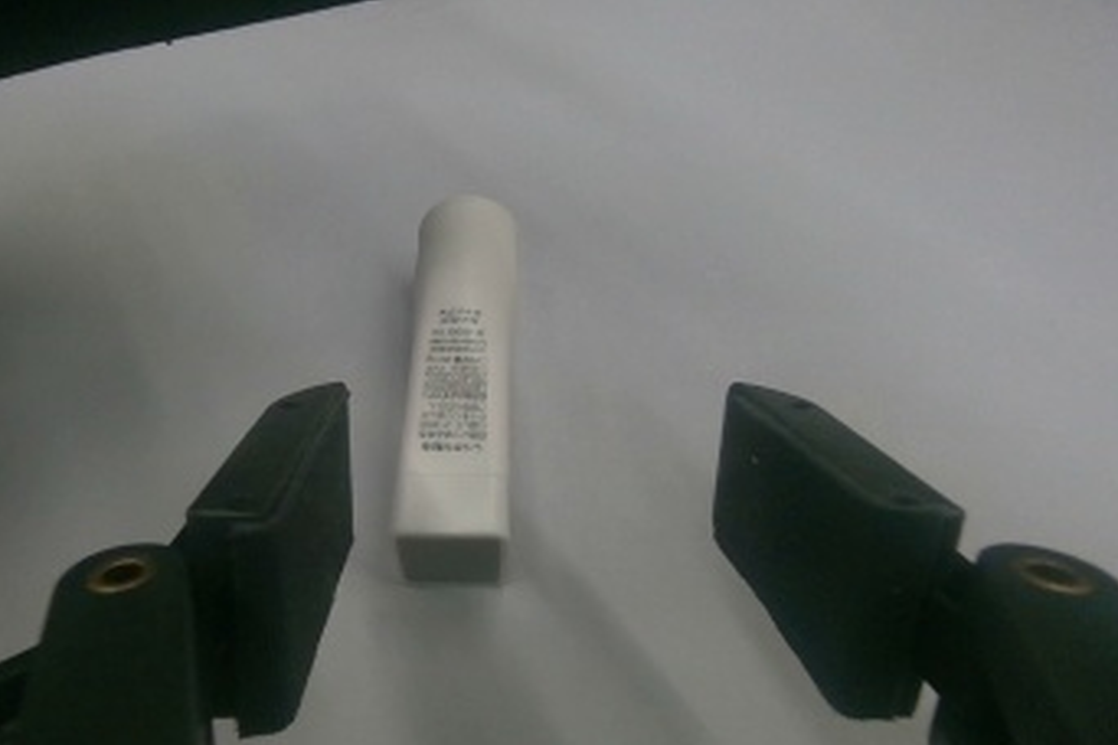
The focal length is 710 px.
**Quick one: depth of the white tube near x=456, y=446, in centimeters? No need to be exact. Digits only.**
13

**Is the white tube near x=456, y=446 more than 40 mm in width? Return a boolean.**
False

